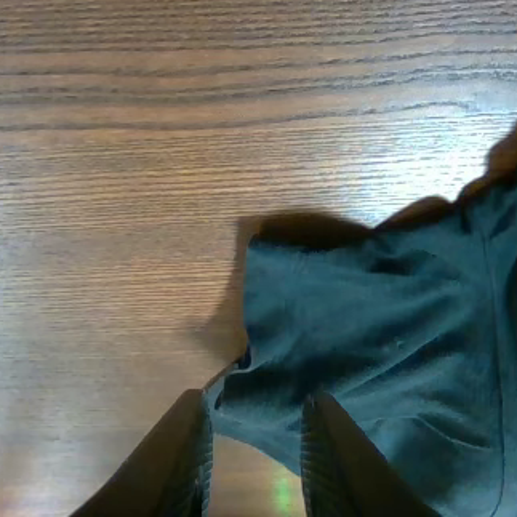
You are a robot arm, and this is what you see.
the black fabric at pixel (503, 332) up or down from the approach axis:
down
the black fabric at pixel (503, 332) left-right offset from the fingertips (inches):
4.4 to the right
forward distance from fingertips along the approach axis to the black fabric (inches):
4.8
